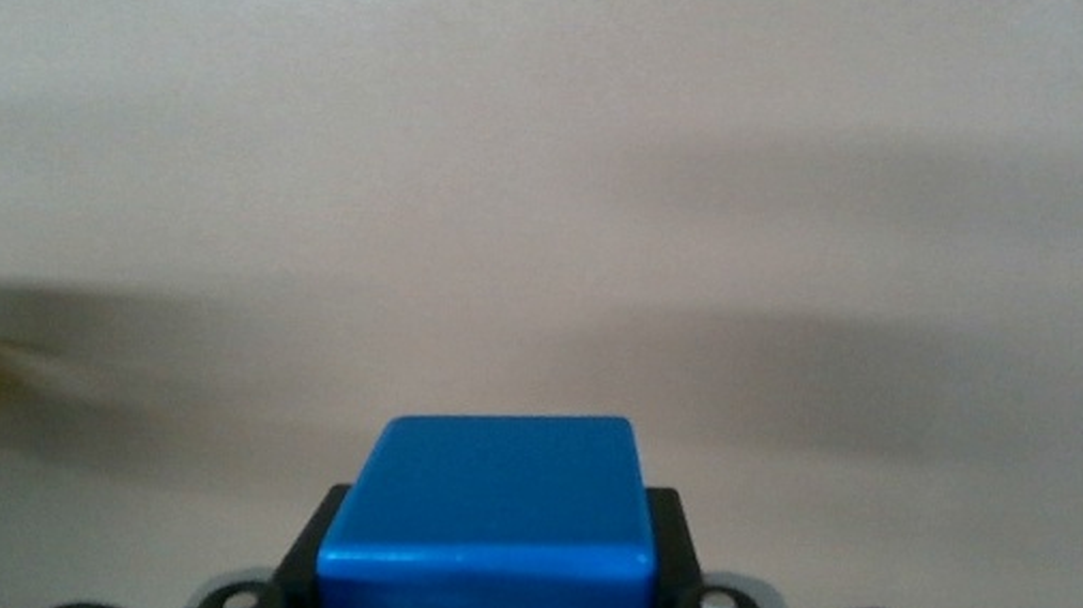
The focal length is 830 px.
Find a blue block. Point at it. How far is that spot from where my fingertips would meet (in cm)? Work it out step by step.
Where the fingertips would meet: at (509, 534), depth ≈ 16.4 cm
Blue block: at (484, 566), depth ≈ 12.3 cm
Forward = object depth - fingertip depth = 12.3 - 16.4 = -4.1 cm
Right of the fingertips ≈ -0.1 cm
Down from the fingertips ≈ -1.0 cm
Straight-line distance = √(forward² + right² + down²) = √((-4.1)² + (-0.1)² + (-1.0)²) = 4.2 cm
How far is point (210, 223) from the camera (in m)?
0.350
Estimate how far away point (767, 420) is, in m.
0.345
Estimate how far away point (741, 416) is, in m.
0.346
